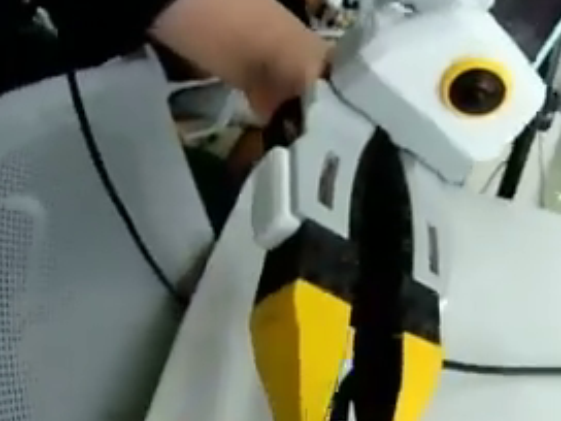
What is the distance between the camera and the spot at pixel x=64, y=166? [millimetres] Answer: 227
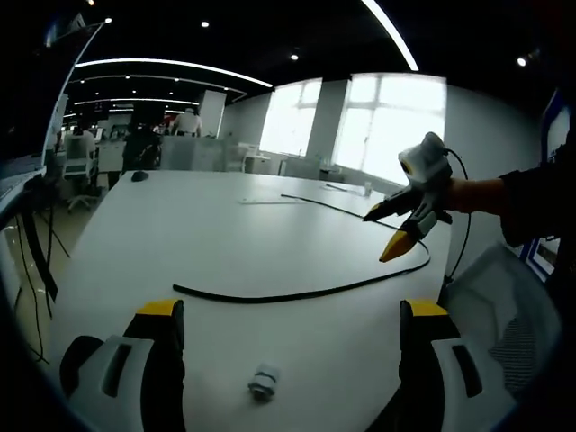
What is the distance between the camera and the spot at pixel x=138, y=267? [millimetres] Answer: 209
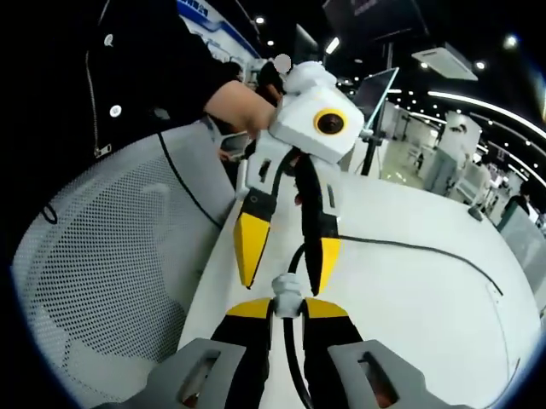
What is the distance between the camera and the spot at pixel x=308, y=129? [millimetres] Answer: 140
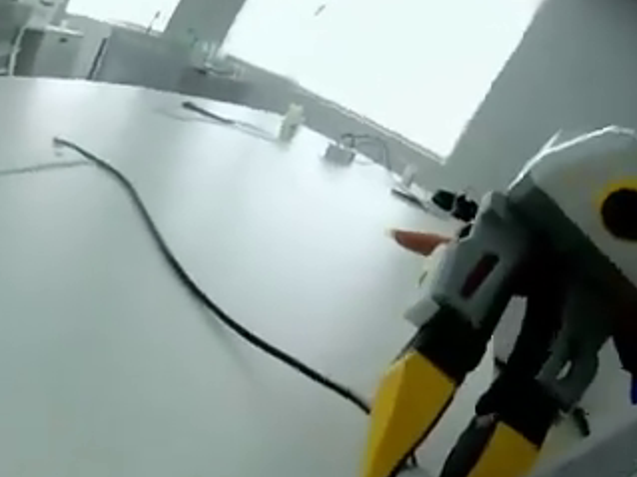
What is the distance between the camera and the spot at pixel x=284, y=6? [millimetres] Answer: 2627
